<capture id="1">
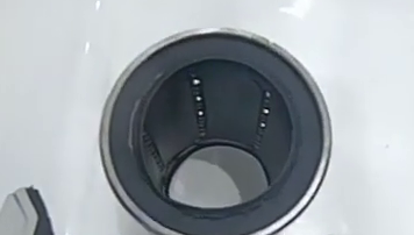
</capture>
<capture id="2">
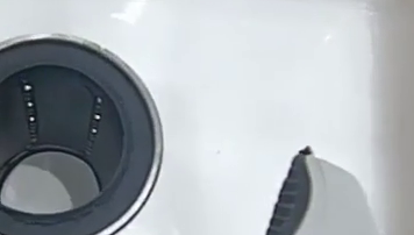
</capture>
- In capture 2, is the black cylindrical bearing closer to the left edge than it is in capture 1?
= yes
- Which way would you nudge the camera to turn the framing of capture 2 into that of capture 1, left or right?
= left
